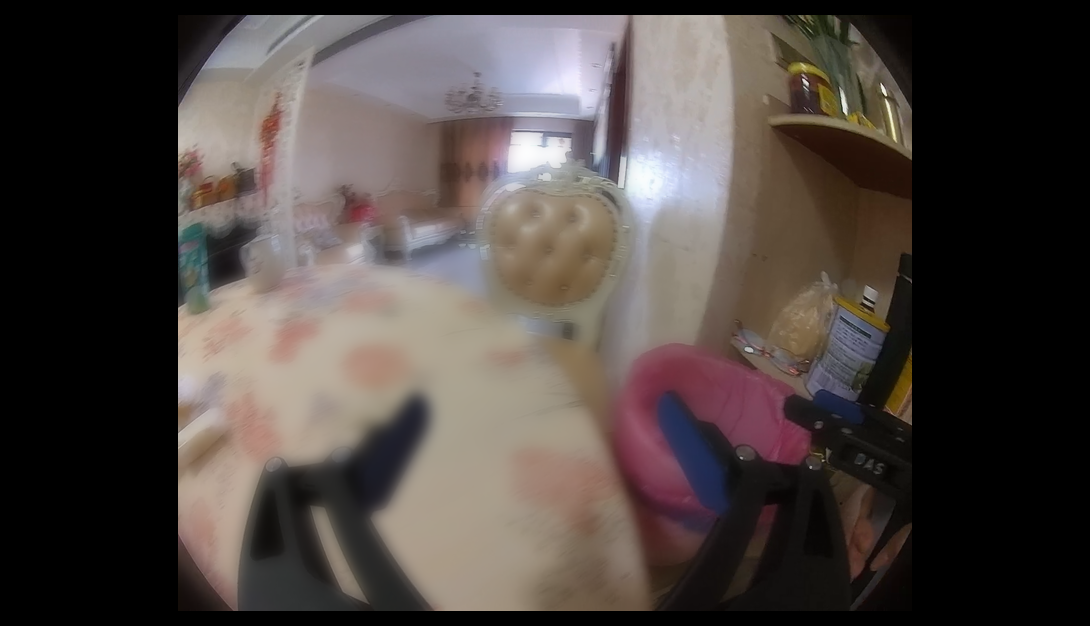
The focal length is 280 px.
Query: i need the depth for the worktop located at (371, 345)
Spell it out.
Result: Thirty-three centimetres
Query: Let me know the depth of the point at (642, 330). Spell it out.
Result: Seventy-six centimetres
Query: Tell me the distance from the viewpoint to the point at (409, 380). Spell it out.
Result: Twenty-eight centimetres
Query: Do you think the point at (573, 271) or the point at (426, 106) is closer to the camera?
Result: The point at (573, 271)
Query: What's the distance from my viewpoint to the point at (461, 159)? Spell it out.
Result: Four hundred eighty-two centimetres
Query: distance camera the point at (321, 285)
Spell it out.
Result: Fifty-three centimetres
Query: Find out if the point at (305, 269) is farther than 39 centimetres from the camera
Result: Yep
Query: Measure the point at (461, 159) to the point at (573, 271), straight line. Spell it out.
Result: Five hundred twenty-one centimetres
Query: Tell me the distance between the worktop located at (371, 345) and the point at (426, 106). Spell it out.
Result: Five hundred twenty-three centimetres
